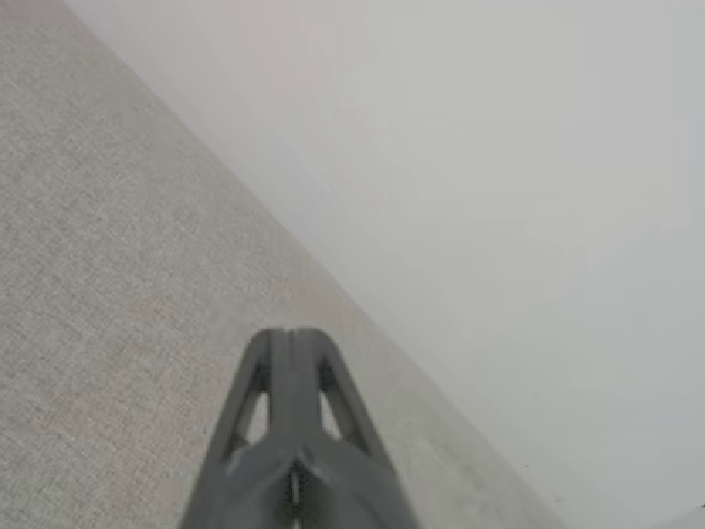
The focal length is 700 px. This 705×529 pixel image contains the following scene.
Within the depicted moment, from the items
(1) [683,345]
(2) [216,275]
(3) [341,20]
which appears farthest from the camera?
(1) [683,345]

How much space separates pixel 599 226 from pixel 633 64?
0.508 ft

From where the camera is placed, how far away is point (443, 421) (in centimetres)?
43.9

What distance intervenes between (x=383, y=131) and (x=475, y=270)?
174mm

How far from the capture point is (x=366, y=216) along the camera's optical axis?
0.679m

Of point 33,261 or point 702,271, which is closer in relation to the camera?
point 33,261

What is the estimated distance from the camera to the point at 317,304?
1.350 feet

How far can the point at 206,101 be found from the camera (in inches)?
24.44

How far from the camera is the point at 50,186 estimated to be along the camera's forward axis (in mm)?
287

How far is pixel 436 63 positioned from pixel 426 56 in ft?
0.035

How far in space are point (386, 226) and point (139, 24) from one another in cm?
29.3

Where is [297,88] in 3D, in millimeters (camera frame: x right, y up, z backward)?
(-49, 158, -615)

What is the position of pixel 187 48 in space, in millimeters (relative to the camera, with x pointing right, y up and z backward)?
(-145, 191, -598)

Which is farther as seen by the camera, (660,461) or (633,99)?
(660,461)

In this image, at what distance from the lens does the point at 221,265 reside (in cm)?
35.5

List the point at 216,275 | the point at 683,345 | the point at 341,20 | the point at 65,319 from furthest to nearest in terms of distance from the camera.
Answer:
the point at 683,345
the point at 341,20
the point at 216,275
the point at 65,319

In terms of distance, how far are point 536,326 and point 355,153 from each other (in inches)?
10.60

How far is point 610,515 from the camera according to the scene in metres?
0.885

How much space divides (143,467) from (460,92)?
46.4cm

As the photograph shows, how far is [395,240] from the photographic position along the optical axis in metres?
0.692

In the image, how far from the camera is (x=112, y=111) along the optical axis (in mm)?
371

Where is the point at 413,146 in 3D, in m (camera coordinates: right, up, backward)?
(0.055, 0.109, -0.641)

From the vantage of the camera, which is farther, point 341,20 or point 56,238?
point 341,20
